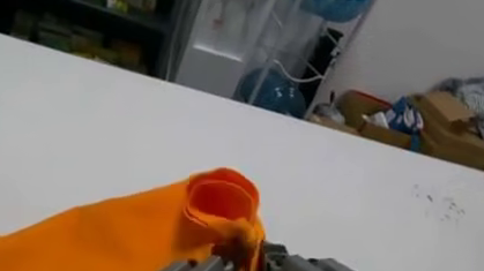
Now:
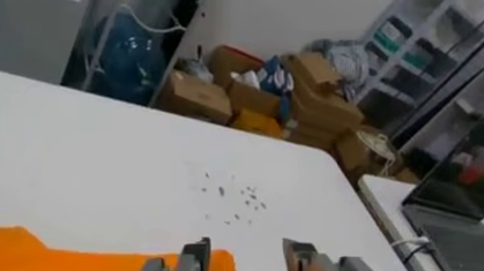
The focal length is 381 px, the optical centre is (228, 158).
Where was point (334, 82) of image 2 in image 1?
[466, 120]
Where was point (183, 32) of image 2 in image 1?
[320, 81]
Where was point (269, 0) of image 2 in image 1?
[397, 46]
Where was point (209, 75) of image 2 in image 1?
[341, 117]
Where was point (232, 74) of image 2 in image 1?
[363, 116]
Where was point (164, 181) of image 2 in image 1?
[392, 187]
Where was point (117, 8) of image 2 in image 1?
[269, 64]
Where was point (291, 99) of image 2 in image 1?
[422, 138]
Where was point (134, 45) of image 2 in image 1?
[280, 94]
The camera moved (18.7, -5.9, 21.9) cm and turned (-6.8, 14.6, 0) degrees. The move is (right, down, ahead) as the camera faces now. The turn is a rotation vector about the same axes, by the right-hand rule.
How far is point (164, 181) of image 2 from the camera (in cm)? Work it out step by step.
In image 1: (392, 187)
Lens distortion: small
With the camera's turn undone = (392, 187) rotated by (6.8, -14.6, 0) degrees = (286, 141)
Shift in x = 286 - 164 = 122 px
Pixels from centre = 286 - 228 = 58 px
Depth = (focal length * move right - pixels from centre * move ahead) / shift = (381 * 18.7 - 58 * 21.9) / 122 = (7124.7 - 1270.2) / 122 = 5854.5 / 122 = 48.0 cm
